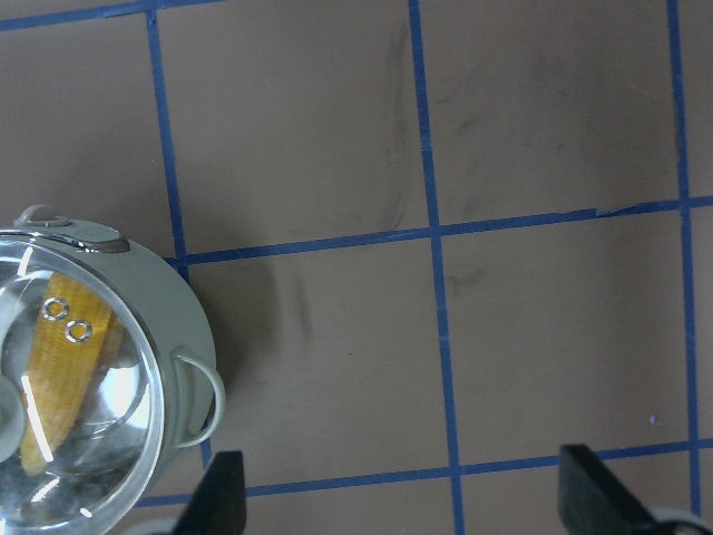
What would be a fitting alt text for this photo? A lidded pot with a yellow-orange object inside sits at the left of a brown surface marked with a blue grid.
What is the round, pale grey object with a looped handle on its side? It is a cooking pot or rice cooker with a clear lid.
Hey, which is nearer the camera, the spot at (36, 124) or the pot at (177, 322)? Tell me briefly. The pot at (177, 322) is closest.
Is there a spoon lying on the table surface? No, there isn't.
